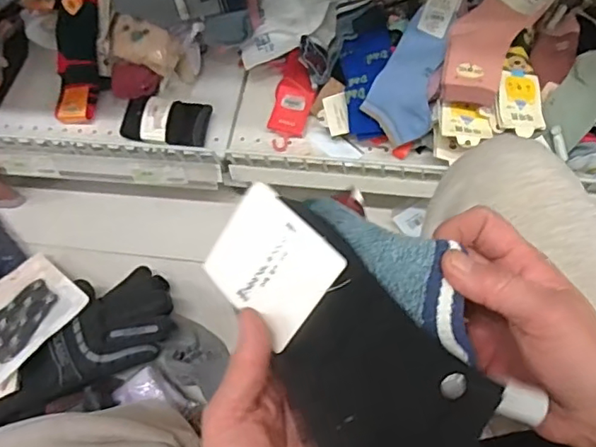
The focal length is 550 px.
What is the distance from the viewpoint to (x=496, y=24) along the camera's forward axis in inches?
27.10

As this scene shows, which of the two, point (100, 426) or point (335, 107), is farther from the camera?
point (335, 107)

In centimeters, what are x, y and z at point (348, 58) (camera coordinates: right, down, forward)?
(7.6, -23.9, 80.4)

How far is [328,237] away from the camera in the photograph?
29.6 cm

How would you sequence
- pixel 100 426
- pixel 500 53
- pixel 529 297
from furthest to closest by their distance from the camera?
pixel 500 53 → pixel 100 426 → pixel 529 297

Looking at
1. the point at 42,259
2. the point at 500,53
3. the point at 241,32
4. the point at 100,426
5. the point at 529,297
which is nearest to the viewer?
the point at 529,297

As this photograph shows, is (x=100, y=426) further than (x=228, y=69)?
No

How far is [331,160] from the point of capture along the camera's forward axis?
813 millimetres

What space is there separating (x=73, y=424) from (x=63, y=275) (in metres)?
0.537

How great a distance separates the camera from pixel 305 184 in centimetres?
84.9

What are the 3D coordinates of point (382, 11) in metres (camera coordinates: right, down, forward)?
(0.128, -0.314, 0.819)

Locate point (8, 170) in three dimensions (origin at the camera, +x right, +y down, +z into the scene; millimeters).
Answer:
(-453, -83, 958)

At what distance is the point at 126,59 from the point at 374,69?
1.209 ft

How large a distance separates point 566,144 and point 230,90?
20.30 inches

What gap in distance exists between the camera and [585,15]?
728 millimetres

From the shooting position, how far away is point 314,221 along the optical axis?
304 millimetres

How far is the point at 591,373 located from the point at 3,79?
99.5cm

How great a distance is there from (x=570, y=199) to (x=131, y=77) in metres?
0.691

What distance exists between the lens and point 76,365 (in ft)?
2.618

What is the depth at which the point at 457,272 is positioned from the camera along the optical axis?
26.4 cm

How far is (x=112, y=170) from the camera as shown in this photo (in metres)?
0.920

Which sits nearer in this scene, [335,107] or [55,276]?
[335,107]

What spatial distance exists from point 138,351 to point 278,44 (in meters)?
0.494
